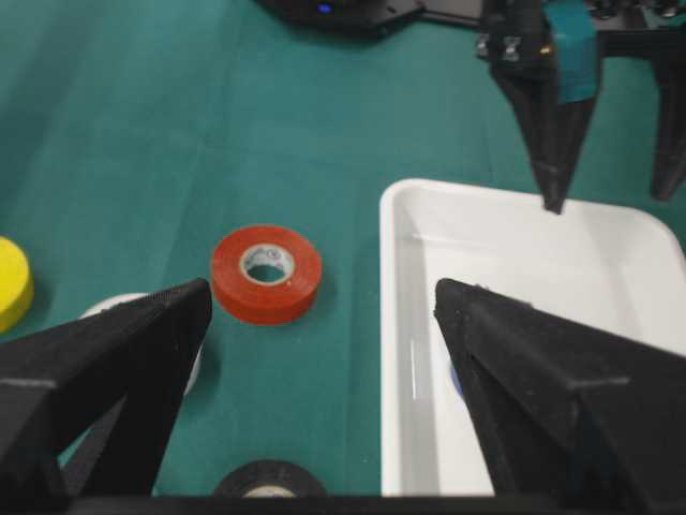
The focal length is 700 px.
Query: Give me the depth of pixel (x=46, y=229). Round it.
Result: 47 centimeters.
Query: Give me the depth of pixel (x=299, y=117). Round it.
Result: 60 centimeters.
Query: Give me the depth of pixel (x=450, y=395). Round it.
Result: 43 centimeters.
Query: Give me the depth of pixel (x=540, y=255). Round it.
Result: 53 centimeters.
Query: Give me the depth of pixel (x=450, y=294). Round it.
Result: 14 centimeters.
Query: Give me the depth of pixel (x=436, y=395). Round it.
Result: 43 centimeters.
